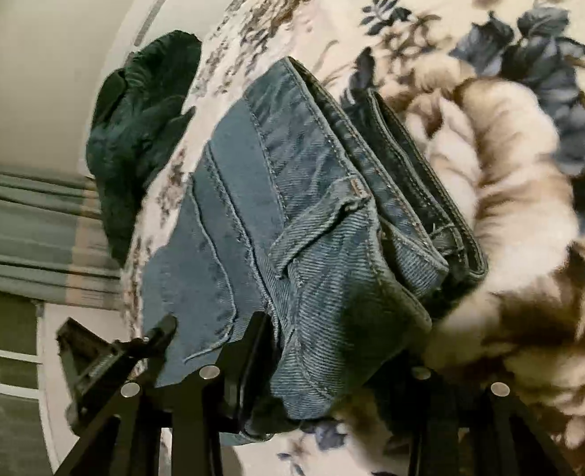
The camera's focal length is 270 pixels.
[request] Okay, point x=133, y=228 versus the dark green garment at x=139, y=125: which one's closer to the camera? Return JSON.
[reply] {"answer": "dark green garment at x=139, y=125"}
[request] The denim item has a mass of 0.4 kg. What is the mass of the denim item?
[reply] The denim item has a mass of 0.4 kg.
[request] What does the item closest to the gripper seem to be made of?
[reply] It seems to be made of blue denim.
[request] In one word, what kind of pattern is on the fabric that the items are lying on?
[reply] Floral
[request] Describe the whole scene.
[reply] A folded or bunched piece of blue denim clothing lies on a flower-patterned cover, right by the black gripper. Behind it is a crumpled dark green piece of fabric, and pale, blurry surfaces can be seen at the left.
[request] how far away is point x=133, y=228 from the floral blanket at x=539, y=170
Use meters. Round it. Return JSON.
[reply] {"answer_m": 1.48}
